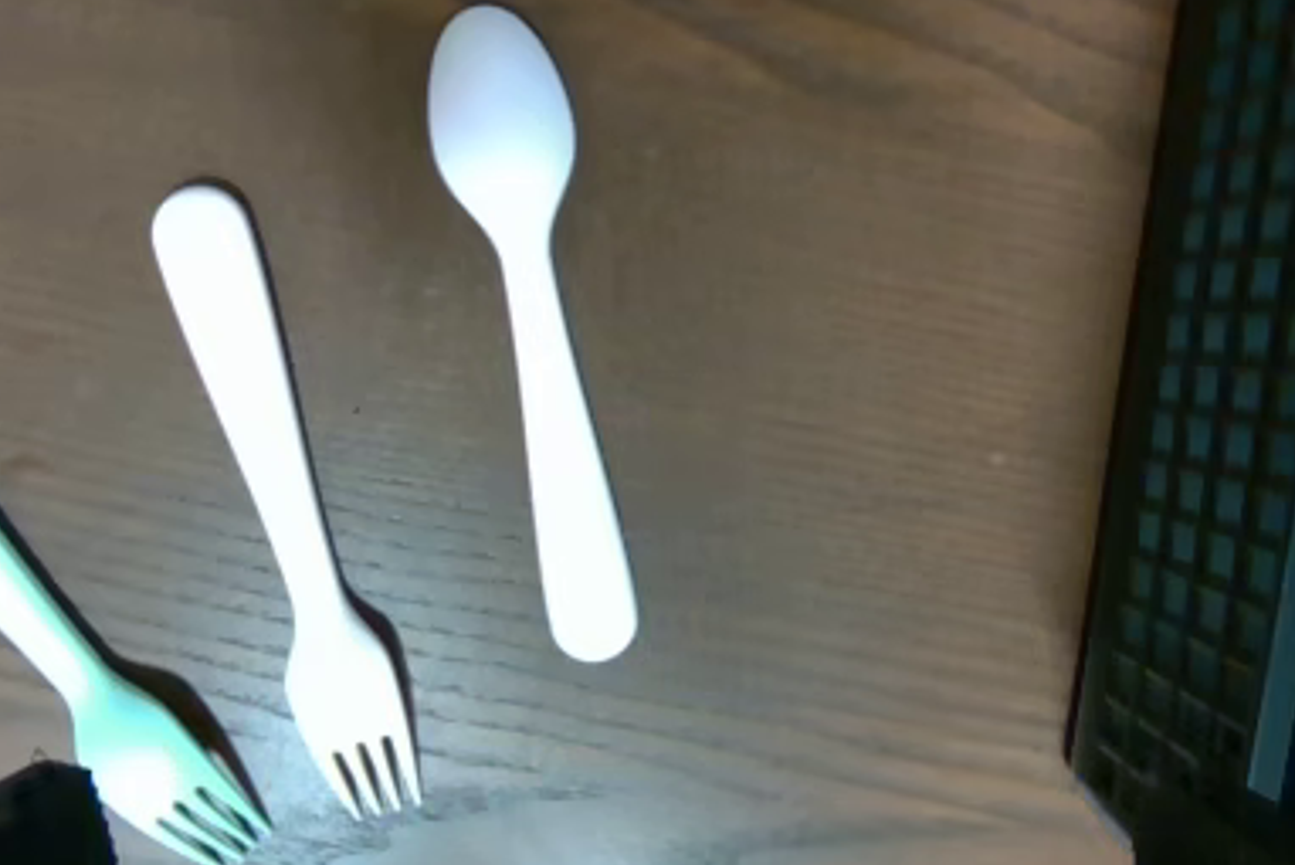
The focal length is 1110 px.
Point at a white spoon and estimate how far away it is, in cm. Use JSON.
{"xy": [503, 117], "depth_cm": 26.0}
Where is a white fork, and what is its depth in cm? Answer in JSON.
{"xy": [344, 686], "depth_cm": 27.2}
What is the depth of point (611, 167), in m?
0.270
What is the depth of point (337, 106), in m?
0.261
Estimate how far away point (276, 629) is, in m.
0.273
